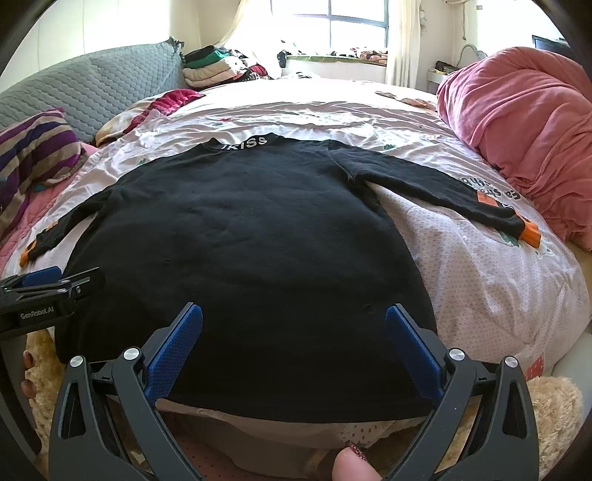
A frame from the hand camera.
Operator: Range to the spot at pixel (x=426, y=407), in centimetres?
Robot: 12.0
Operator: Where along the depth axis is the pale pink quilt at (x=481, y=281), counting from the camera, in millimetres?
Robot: 160
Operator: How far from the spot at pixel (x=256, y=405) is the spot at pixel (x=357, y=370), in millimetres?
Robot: 78
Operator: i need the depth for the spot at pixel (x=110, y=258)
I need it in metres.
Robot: 0.204
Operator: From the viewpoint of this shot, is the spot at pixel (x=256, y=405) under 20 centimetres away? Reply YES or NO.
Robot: YES
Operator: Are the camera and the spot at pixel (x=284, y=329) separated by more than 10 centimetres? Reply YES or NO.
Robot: YES
